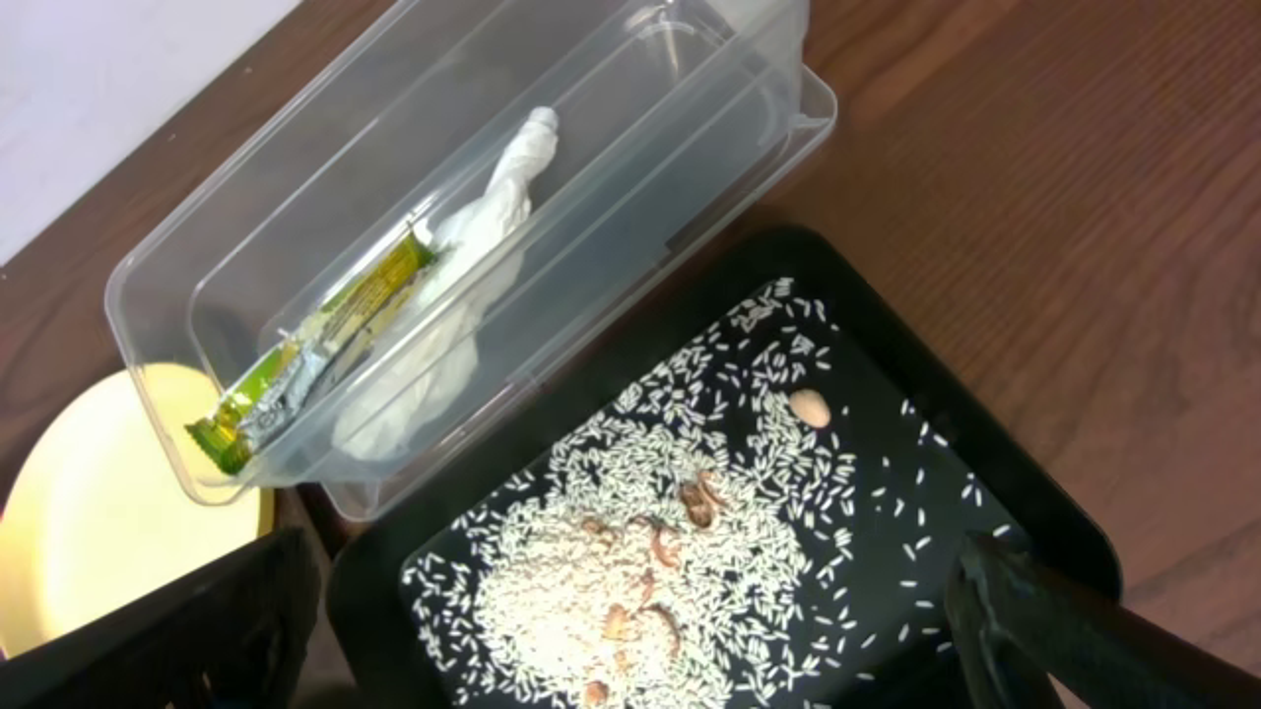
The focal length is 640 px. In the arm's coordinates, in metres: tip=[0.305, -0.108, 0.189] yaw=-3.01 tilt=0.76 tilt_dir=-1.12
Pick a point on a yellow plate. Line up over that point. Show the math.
Yellow plate: pixel (107, 532)
Where the gripper would land: (753, 554)
Gap right in the image ≈ -0.369 m
Gap up in the image ≈ 0.007 m
Image right, in the arm's axes = (cos(yaw), sin(yaw)) = (cos(-3.01), sin(-3.01)) = (-0.991, -0.131)
Image up, in the arm's axes = (-sin(yaw), cos(yaw)) = (0.131, -0.991)
Move = gap right × image right + gap up × image up = -0.369 × (-0.991, -0.131) + 0.007 × (0.131, -0.991) = (0.367, 0.041) m
New position = tip + move = (0.305, -0.108) + (0.367, 0.041) = (0.672, -0.067) m
Length of the move = √(0.367² + 0.041²) = 0.369 m
Lined up already (within 0.02 m)? 0.369 ≥ 0.02, so no
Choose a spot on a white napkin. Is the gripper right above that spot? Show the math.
White napkin: pixel (475, 229)
Where the gripper would land: (753, 554)
Gap right in the image ≈ -0.124 m
Gap up in the image ≈ 0.153 m
Image right, in the arm's axes = (cos(yaw), sin(yaw)) = (cos(-3.01), sin(-3.01)) = (-0.991, -0.131)
Image up, in the arm's axes = (-sin(yaw), cos(yaw)) = (0.131, -0.991)
Move = gap right × image right + gap up × image up = -0.124 × (-0.991, -0.131) + 0.153 × (0.131, -0.991) = (0.143, -0.135) m
New position = tip + move = (0.305, -0.108) + (0.143, -0.135) = (0.448, -0.243) m
Length of the move = √(0.143² + (-0.135)²) = 0.197 m
Lined up (within 0.02 m)? 0.197 ≥ 0.02, so no
